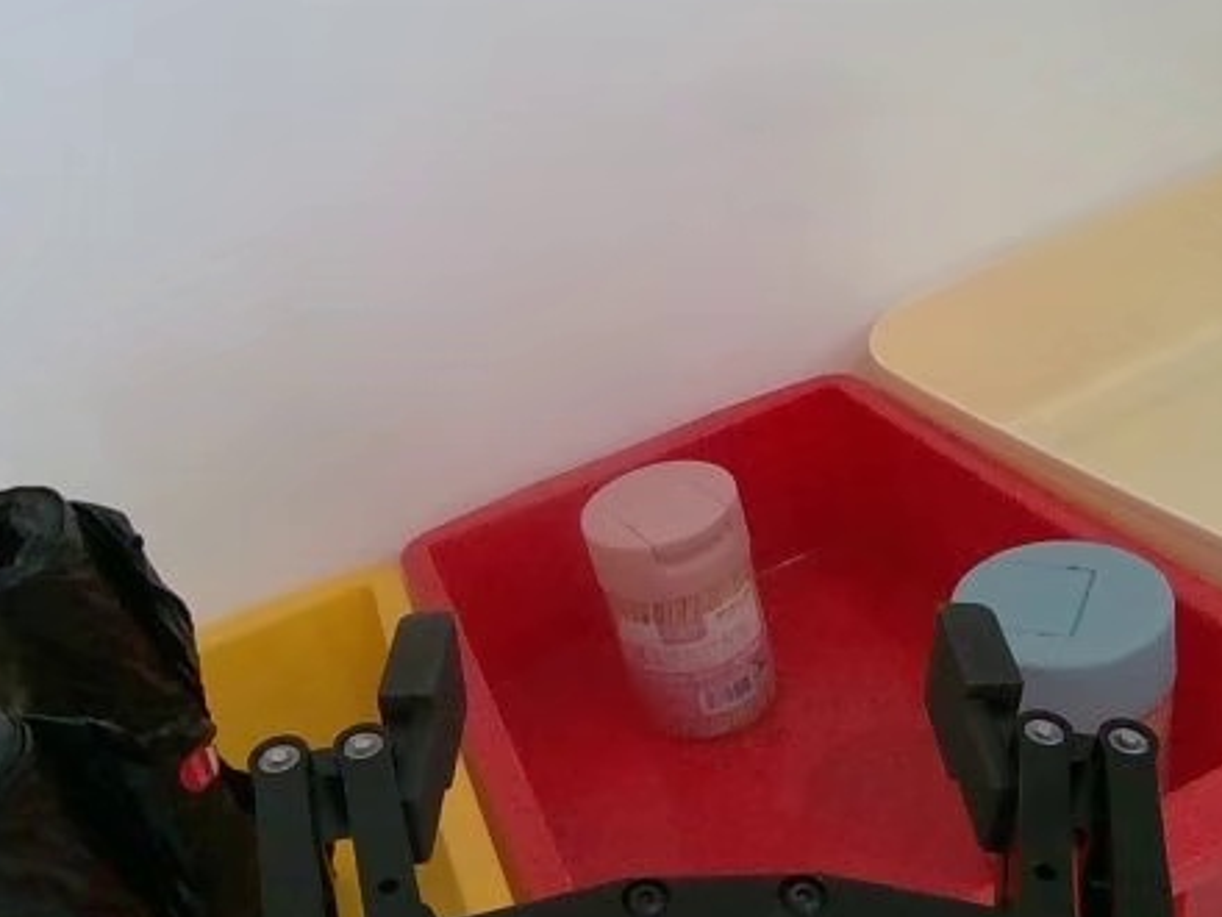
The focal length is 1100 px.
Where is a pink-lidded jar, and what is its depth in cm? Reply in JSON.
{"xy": [670, 546], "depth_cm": 33.1}
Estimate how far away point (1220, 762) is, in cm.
27.8
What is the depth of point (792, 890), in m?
0.118
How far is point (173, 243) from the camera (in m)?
0.332
